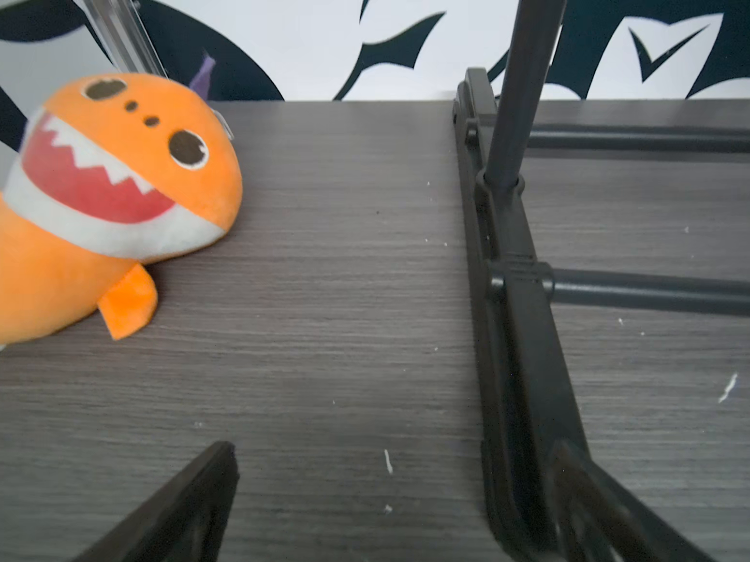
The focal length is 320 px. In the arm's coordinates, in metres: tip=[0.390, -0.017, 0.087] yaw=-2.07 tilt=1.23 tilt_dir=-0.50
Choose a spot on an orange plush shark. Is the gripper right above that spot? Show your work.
Orange plush shark: pixel (101, 201)
Going straight down, the gripper lands at: (387, 510)
Error right in the picture ≈ -0.158 m
Error up in the picture ≈ 0.126 m
Picture right, in the arm's axes = (cos(yaw), sin(yaw)) = (cos(-2.07), sin(-2.07)) = (-0.479, -0.878)
Picture up, in the arm's axes = (-sin(yaw), cos(yaw)) = (0.878, -0.479)
Move = error right × picture right + error up × picture up = -0.158 × (-0.479, -0.878) + 0.126 × (0.878, -0.479) = (0.186, 0.078) m
Goal = tip + move = (0.390, -0.017) + (0.186, 0.078) = (0.576, 0.061) m
Distance to move = √(0.186² + 0.078²) = 0.202 m
Lined up (within 0.02 m)? 0.202 ≥ 0.02, so no
